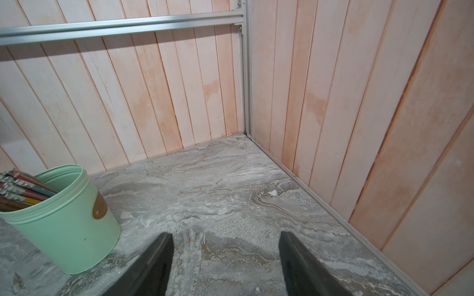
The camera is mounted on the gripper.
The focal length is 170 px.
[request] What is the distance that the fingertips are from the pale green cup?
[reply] 303 millimetres
